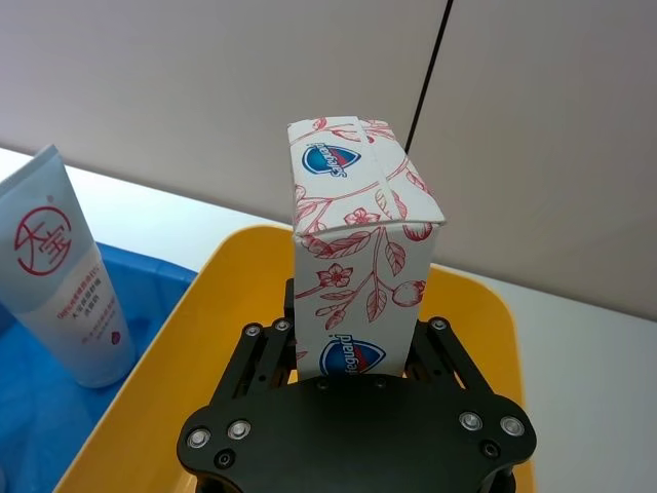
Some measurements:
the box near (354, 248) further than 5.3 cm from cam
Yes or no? yes
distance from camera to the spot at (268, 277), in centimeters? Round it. 29 cm
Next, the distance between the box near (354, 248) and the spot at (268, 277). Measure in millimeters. 205 mm
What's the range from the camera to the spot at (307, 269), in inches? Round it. 4 in
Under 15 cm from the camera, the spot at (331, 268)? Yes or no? yes
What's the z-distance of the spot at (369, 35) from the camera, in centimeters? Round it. 28 cm
